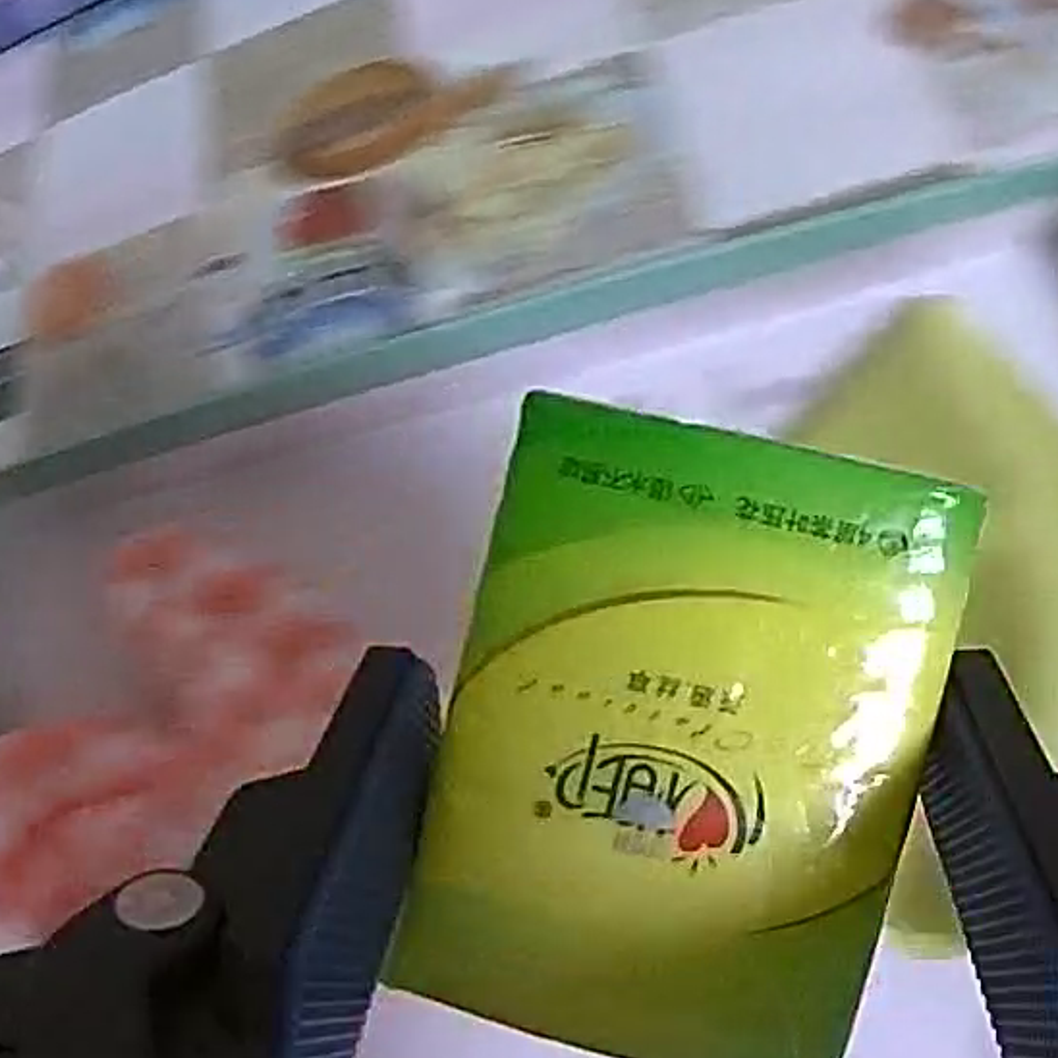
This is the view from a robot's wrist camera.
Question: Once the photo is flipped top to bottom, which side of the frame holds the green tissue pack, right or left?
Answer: Right.

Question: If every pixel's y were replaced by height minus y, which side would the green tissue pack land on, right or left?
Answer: Right.

